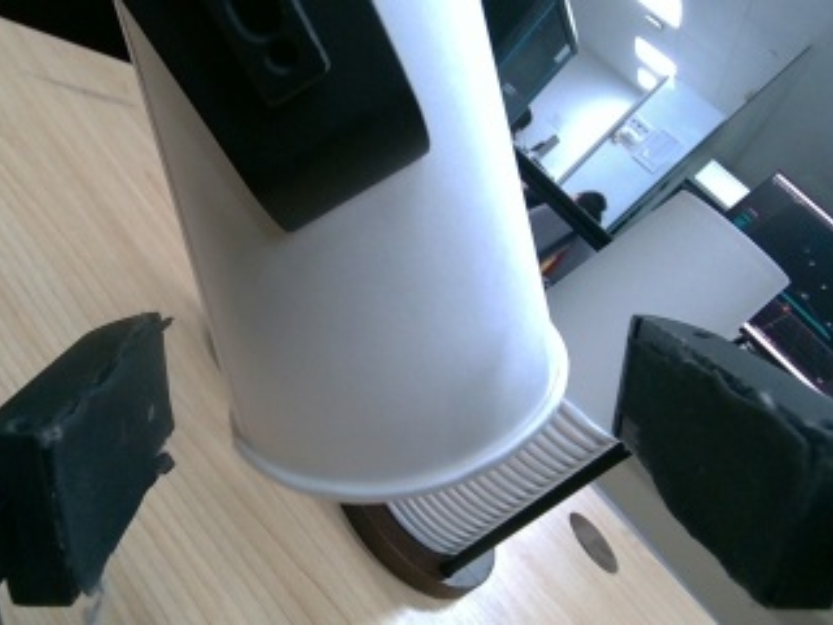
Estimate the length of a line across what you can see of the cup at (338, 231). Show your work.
Physical size ~ 5.1 cm
Endpoints: (194, 266), (518, 188)
Size in pixels = sqrt((518 - 194)**2 + (266 - 188)**2) = 333 px
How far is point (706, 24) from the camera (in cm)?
394.8
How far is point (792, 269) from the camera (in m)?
1.53
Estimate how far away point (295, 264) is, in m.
0.08
